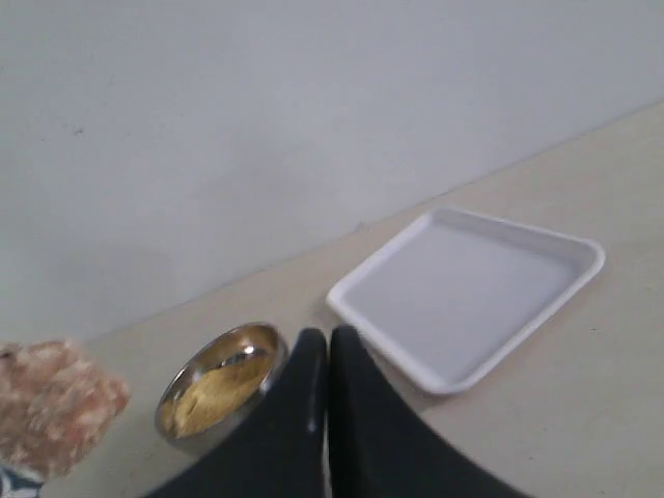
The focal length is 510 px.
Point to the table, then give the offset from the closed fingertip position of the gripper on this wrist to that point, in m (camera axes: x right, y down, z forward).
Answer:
[581,414], offset (0.162, 0.088, 0.210)

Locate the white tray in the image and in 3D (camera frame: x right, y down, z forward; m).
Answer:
(457, 295), at (0.124, 0.066, 0.498)

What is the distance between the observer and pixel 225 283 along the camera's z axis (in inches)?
32.90

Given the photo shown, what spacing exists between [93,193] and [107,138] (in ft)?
0.337

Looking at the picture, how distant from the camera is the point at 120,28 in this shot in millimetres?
636

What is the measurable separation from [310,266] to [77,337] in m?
0.535

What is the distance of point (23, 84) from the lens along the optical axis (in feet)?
2.282

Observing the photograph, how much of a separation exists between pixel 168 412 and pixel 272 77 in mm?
401

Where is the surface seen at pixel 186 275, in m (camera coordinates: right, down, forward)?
(-0.235, 0.079, 0.841)

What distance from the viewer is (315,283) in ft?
2.219

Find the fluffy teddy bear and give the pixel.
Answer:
(53, 404)

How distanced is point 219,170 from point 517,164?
0.399 meters

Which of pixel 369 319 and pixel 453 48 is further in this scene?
pixel 453 48

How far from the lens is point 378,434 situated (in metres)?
0.075

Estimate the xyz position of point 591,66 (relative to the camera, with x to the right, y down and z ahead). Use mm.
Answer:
(292, -179, 576)

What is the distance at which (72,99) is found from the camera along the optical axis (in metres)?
0.698

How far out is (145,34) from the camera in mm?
635

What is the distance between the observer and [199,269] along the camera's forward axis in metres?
0.830

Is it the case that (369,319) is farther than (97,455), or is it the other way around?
(97,455)

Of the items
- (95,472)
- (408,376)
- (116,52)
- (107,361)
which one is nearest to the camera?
(408,376)
